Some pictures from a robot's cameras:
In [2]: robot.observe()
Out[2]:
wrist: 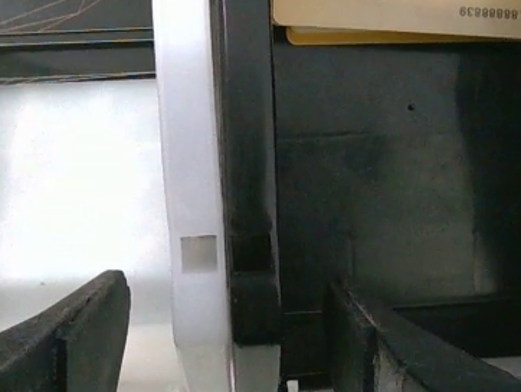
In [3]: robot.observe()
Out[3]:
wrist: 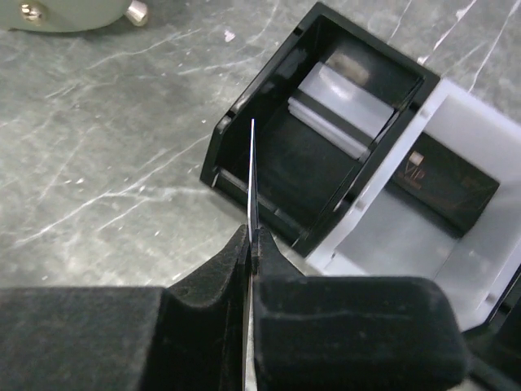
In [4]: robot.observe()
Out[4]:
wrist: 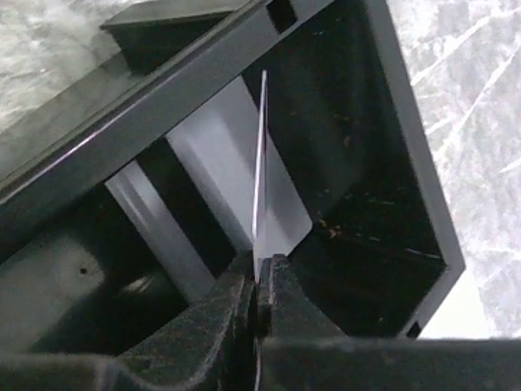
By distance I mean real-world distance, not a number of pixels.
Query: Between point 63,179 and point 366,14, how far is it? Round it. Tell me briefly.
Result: ~0.09m
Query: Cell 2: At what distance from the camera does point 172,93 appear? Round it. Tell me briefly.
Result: Roughly 0.10m from the viewpoint.
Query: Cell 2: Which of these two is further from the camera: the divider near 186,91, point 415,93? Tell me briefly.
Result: Point 415,93, it's more distant.
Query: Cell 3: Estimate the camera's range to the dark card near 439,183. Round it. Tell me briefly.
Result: Roughly 0.30m from the viewpoint.
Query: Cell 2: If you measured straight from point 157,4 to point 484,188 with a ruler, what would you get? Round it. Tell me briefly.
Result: It comes to 0.13m.
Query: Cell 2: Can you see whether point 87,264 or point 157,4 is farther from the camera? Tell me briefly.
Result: It's point 87,264.
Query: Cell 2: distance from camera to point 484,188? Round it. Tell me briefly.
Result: The camera is 0.18m from point 484,188.
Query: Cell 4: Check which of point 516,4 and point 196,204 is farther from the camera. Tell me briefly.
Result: point 516,4
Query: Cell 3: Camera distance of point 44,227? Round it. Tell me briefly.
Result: 0.33m from the camera.
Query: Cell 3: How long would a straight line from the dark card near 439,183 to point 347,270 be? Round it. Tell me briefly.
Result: approx 0.13m
